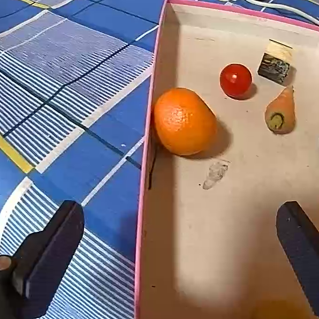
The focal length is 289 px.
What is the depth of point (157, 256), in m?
0.138
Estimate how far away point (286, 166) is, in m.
0.188
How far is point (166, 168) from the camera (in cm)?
17.5
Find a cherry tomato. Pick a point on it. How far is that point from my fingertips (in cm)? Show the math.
Where the fingertips would meet: pixel (178, 198), depth ≈ 13.1 cm
Cherry tomato: pixel (236, 80), depth ≈ 21.2 cm
Forward = object depth - fingertip depth = 21.2 - 13.1 = 8.1 cm
Right of the fingertips ≈ 4.3 cm
Down from the fingertips ≈ -6.7 cm
Distance = sqrt(forward^2 + right^2 + down^2) = sqrt(8.1^2 + 4.3^2 + (-6.7)^2) = 11.4 cm
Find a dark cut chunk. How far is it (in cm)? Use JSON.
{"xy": [276, 63], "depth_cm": 23.0}
